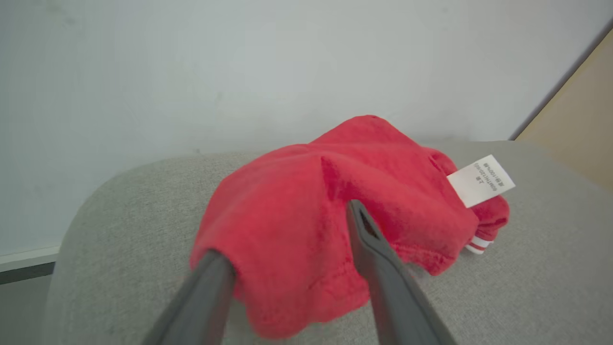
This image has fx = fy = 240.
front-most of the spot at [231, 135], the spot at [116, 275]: The spot at [116, 275].
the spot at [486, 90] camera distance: 559 mm.
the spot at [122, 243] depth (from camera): 145 mm.
